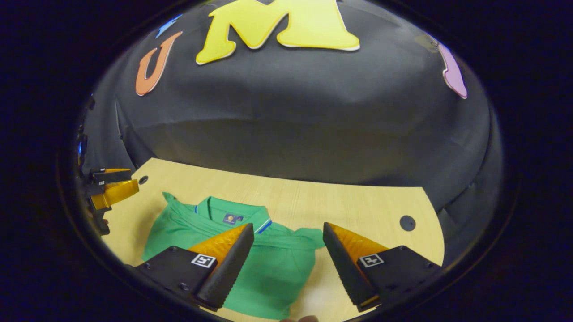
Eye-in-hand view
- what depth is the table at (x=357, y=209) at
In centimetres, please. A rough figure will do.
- 28 centimetres
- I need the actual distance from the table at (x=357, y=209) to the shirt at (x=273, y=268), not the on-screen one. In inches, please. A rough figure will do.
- 9 inches
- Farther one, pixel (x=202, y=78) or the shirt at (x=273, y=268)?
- pixel (x=202, y=78)
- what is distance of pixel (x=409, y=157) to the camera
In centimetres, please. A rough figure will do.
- 27 centimetres
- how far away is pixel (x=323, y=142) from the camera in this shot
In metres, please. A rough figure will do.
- 0.29 metres
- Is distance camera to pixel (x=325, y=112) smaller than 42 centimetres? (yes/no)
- yes
